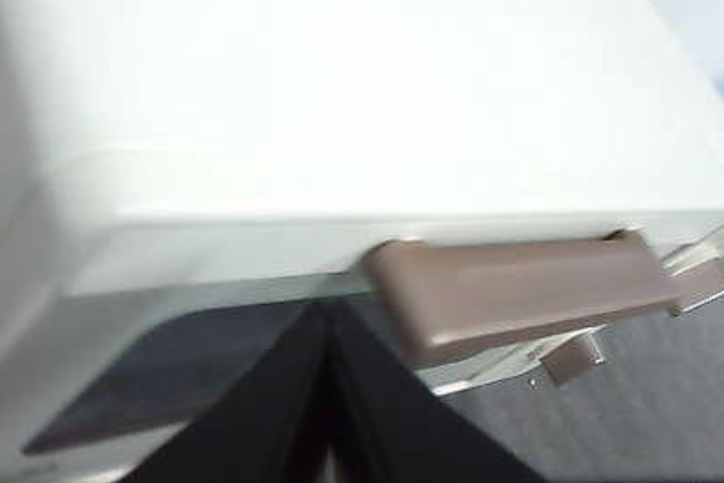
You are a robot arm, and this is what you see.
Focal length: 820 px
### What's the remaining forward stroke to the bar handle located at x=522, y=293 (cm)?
8.1 cm

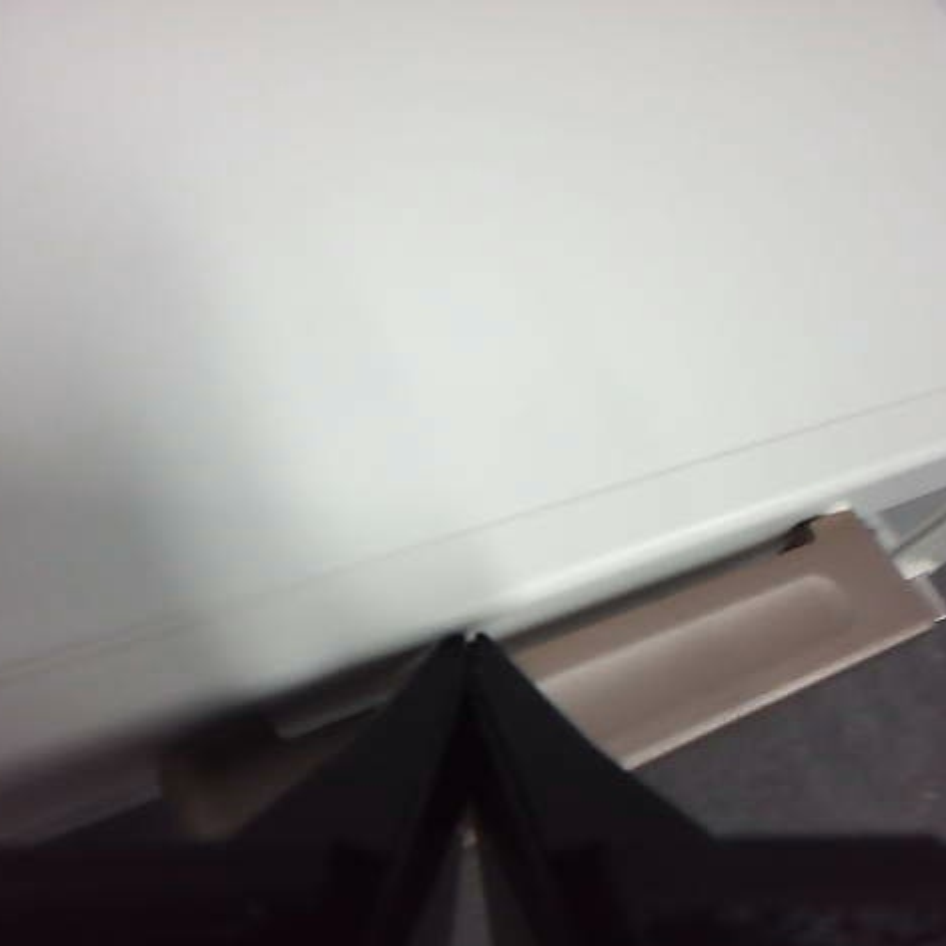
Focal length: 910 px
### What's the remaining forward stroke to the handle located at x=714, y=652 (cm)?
3.0 cm

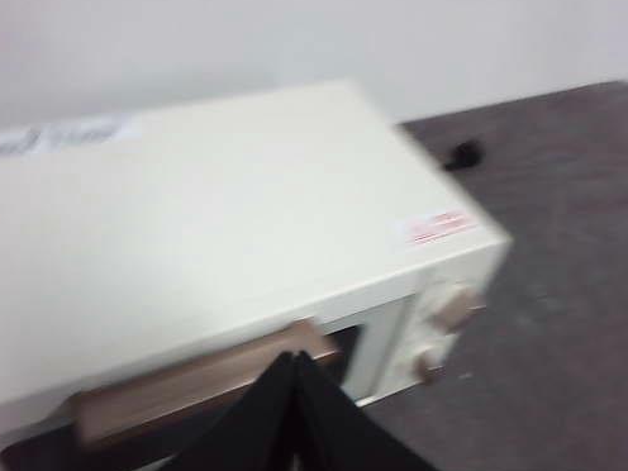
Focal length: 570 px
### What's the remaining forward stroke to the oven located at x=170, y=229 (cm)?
22.4 cm

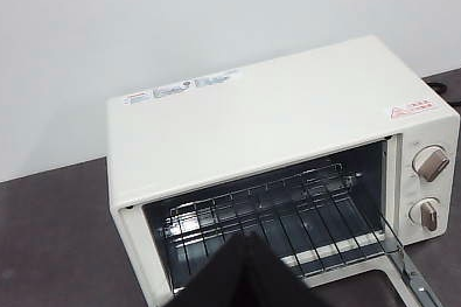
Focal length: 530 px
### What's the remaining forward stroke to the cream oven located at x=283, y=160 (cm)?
37.3 cm

